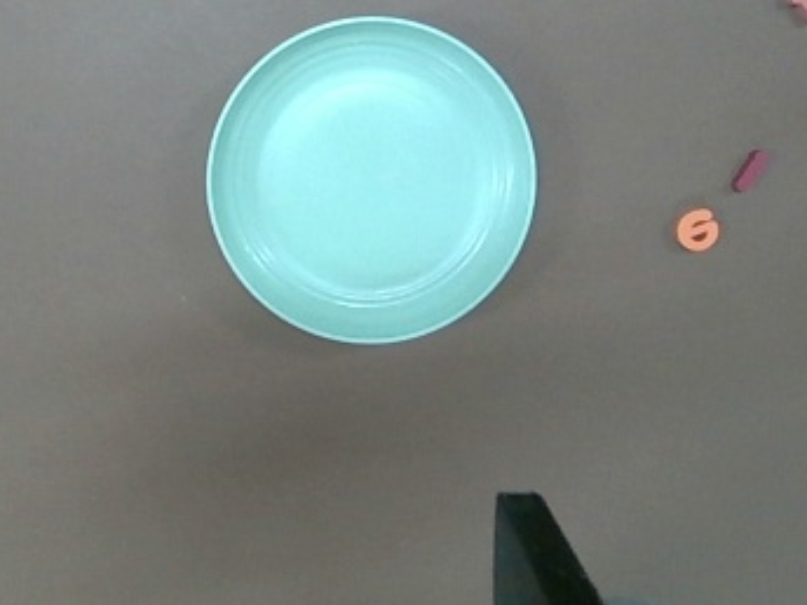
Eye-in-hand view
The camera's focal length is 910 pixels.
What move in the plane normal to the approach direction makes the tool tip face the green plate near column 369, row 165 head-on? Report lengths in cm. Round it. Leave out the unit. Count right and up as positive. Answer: [6, 3]
